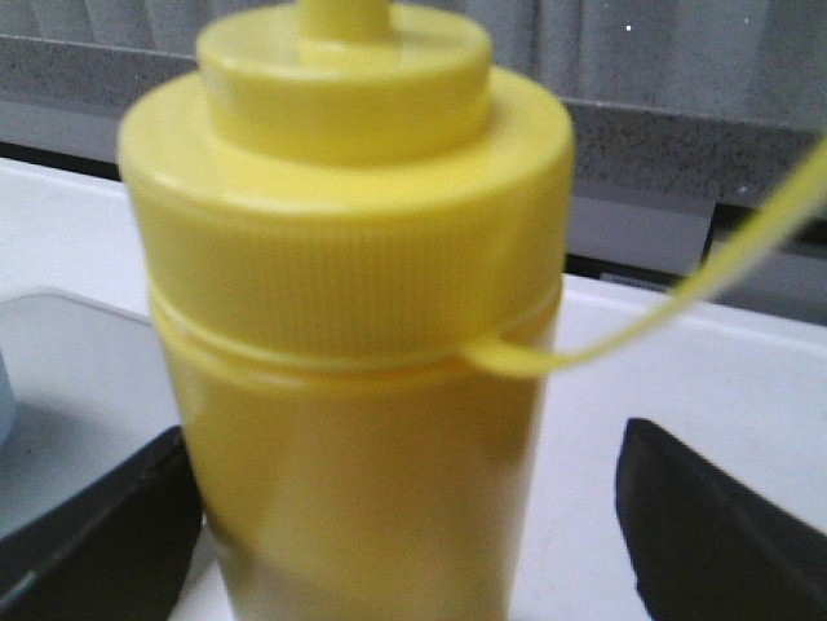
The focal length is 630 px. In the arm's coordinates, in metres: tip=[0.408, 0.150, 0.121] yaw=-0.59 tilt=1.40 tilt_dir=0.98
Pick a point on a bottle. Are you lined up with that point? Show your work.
Bottle: at (352, 188)
Where the gripper would land if it went straight down: (426, 470)
Error right in the picture ≈ -0.007 m
Error up in the picture ≈ -0.023 m (measured parallel to the ground, though from here the point appears above the landing spot)
Picture right, in the arm's axes = (cos(yaw), sin(yaw)) = (cos(-0.59), sin(-0.59)) = (0.831, -0.556)
Picture up, in the arm's axes = (-sin(yaw), cos(yaw)) = (0.556, 0.831)
Move = error right × picture right + error up × picture up = -0.007 × (0.831, -0.556) + (-0.023) × (0.556, 0.831) = (-0.019, -0.015) m
Goal = tip + move = (0.408, 0.150) + (-0.019, -0.015) = (0.389, 0.135) m
Length of the move = √((-0.019)² + (-0.015)²) = 0.024 m
Lined up (within 0.02 m)? 0.024 ≥ 0.02, so no
